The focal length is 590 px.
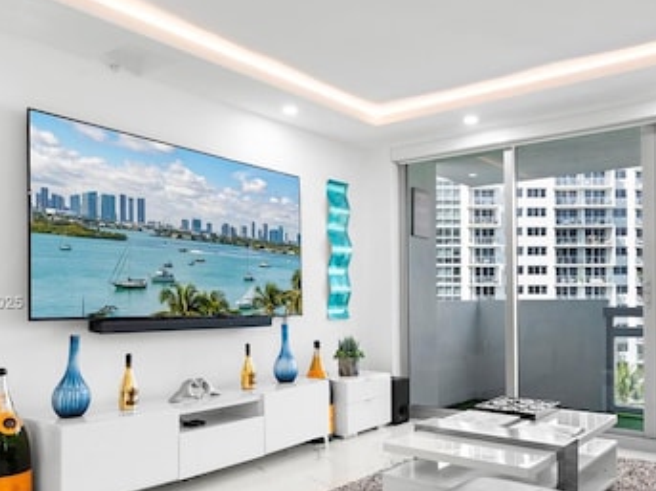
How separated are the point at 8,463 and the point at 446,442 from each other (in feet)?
6.81

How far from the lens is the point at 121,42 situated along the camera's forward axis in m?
3.51

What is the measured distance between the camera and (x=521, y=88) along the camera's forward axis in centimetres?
419

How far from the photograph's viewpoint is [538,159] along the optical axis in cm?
474

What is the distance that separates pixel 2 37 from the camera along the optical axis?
3.43 metres

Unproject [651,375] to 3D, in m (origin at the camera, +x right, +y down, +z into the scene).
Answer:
(2.35, 0.94, 4.01)

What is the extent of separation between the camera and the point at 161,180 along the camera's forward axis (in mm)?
3912

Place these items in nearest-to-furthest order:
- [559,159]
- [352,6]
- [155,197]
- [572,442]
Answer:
[572,442]
[352,6]
[155,197]
[559,159]

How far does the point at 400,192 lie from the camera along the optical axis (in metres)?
5.49

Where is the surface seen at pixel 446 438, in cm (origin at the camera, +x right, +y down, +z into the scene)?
(61, 99, 290)

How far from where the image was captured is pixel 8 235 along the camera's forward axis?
3334 millimetres

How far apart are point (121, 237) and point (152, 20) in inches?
48.1

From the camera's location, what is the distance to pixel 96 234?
11.7 feet

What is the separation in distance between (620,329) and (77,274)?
3.70 m

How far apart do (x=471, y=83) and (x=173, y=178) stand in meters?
2.15

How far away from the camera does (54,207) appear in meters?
3.41

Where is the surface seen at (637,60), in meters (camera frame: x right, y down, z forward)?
(1.96, -1.16, 3.69)

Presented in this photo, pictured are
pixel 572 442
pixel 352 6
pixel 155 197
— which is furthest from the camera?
pixel 155 197

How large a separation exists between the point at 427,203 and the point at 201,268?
7.71 ft

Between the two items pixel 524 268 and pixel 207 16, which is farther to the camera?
pixel 524 268

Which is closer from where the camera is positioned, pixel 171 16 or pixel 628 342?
pixel 171 16

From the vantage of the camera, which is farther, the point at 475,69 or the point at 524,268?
the point at 524,268

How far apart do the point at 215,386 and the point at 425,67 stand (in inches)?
101
